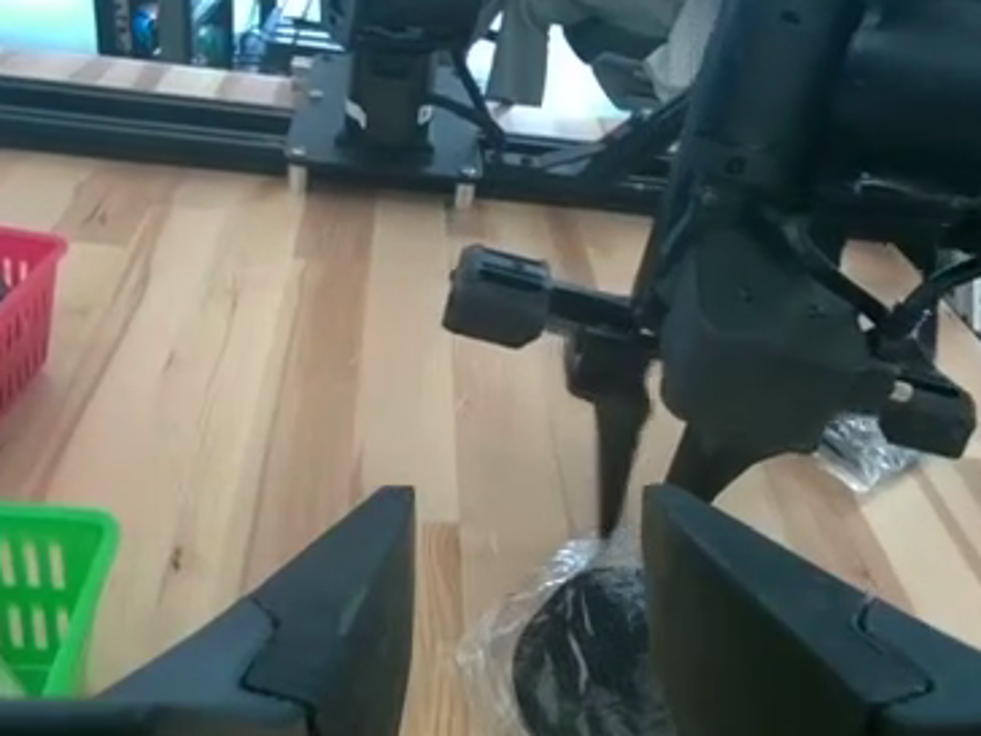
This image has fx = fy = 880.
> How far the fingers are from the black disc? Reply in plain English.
Distance from the fingertips to the black disc: 18.5 cm.
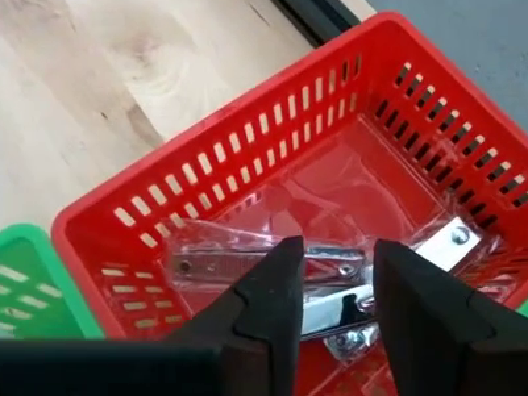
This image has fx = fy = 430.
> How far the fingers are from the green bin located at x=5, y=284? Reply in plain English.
Distance from the fingertips to the green bin located at x=5, y=284: 11.7 cm.
